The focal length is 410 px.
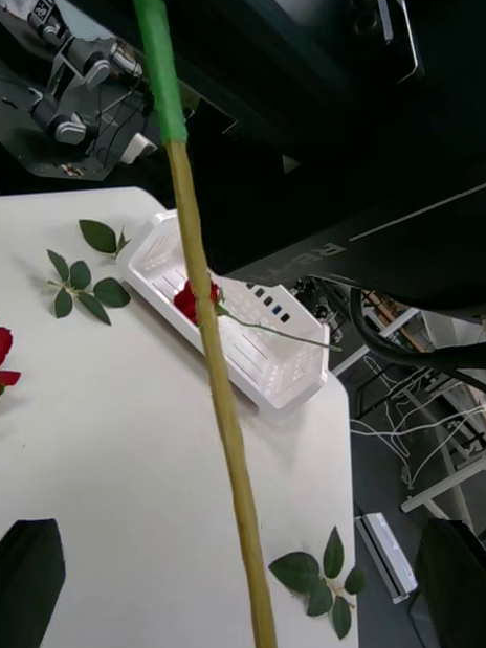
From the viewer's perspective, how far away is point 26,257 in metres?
0.535

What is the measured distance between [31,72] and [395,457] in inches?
146.41

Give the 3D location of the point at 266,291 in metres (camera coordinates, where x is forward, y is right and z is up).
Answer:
(0.862, 0.049, 0.068)

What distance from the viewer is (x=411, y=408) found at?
12.981 feet

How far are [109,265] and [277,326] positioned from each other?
366mm

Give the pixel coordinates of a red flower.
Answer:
(188, 302)

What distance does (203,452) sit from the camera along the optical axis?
1.699 ft

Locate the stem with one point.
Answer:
(218, 400)

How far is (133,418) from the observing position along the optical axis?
47.5 centimetres

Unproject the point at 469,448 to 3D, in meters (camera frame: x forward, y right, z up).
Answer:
(3.613, 2.012, -1.110)

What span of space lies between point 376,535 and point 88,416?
2.049 metres

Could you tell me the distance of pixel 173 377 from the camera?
1.908ft

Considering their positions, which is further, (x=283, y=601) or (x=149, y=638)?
(x=283, y=601)

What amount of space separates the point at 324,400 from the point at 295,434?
21.6 centimetres

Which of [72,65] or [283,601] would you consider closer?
[283,601]

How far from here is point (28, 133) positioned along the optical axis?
6.942 feet

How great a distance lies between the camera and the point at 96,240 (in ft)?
2.186

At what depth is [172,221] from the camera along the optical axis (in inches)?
26.47
